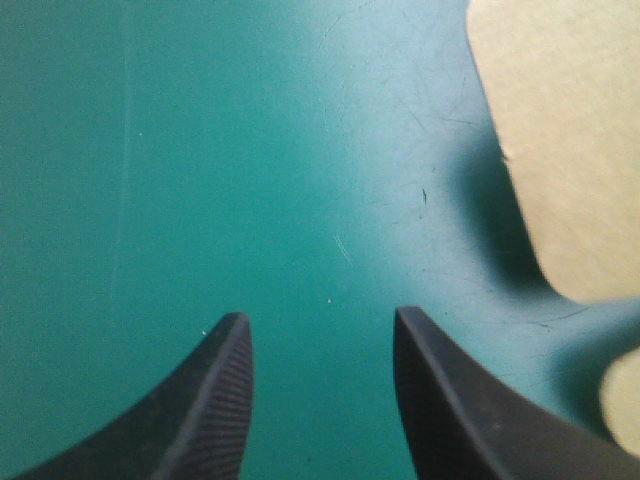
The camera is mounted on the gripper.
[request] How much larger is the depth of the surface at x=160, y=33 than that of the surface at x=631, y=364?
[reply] approx. 3.5 inches
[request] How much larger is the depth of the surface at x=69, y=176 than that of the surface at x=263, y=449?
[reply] approx. 2.1 inches
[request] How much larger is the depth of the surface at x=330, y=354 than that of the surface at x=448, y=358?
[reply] approx. 7.1 inches
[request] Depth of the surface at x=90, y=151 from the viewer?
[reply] approx. 12.7 inches
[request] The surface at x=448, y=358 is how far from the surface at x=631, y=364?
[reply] approx. 8.0 inches
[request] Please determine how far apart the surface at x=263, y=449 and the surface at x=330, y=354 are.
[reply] approx. 2.4 inches
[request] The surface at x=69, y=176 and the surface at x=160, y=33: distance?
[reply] approx. 4.4 inches
